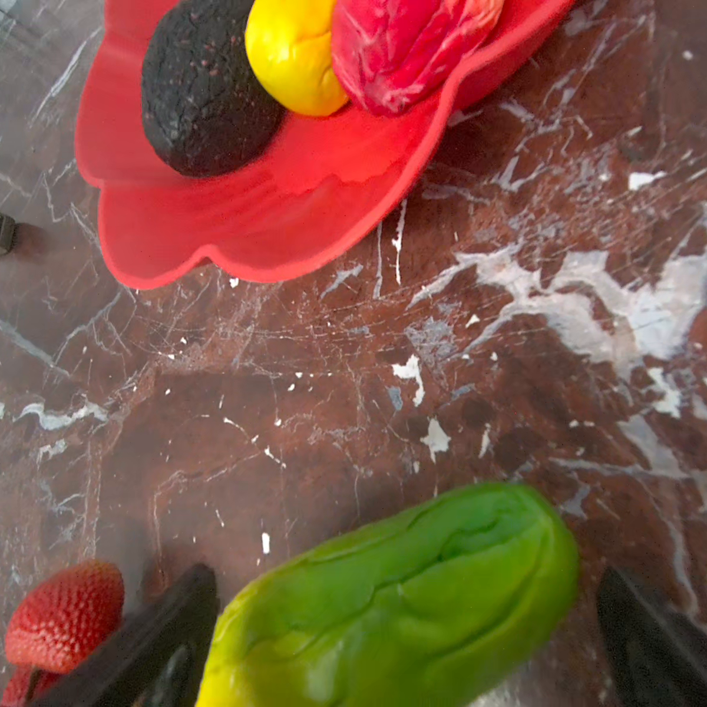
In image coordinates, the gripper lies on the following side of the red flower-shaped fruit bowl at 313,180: right.
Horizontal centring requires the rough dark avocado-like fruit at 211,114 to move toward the right.
